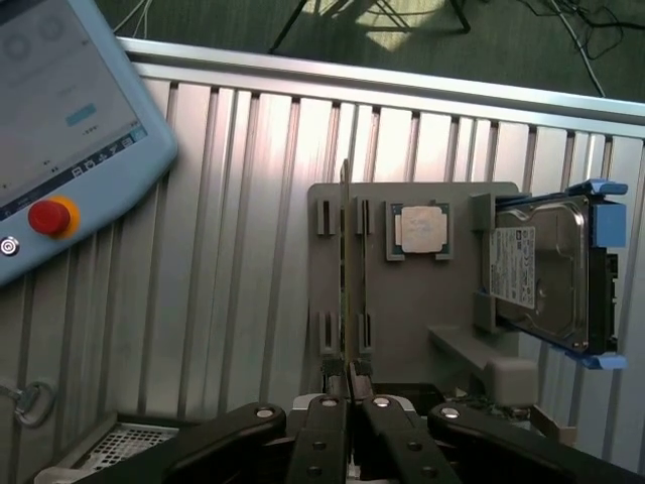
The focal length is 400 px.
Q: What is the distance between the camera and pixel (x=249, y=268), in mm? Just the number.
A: 389
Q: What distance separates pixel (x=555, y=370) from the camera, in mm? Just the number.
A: 402
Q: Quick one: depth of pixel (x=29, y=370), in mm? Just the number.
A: 384
